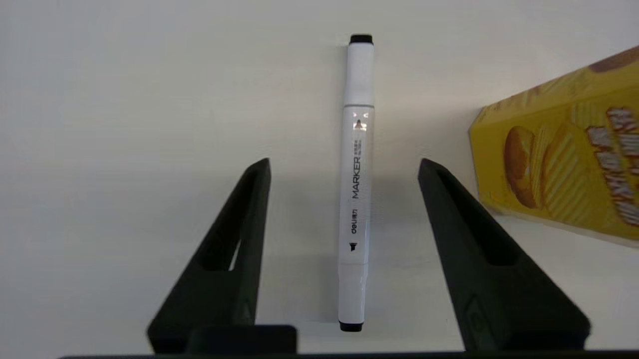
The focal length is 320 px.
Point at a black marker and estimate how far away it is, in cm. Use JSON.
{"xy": [355, 184], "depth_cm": 17.1}
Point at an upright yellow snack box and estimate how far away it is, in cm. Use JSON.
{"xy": [564, 159], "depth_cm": 10.6}
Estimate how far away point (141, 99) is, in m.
0.182
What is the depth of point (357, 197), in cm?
17.1
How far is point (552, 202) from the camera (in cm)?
11.6
